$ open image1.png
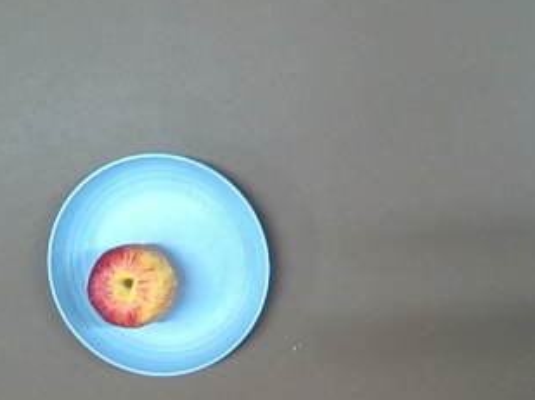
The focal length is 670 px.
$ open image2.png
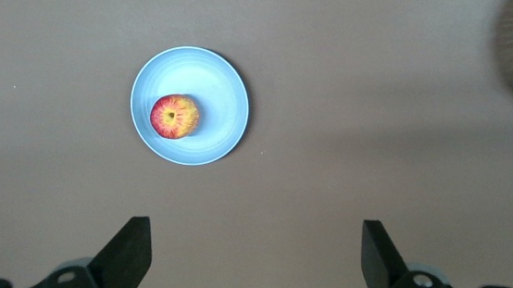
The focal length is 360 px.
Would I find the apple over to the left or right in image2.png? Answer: left
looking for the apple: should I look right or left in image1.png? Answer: left
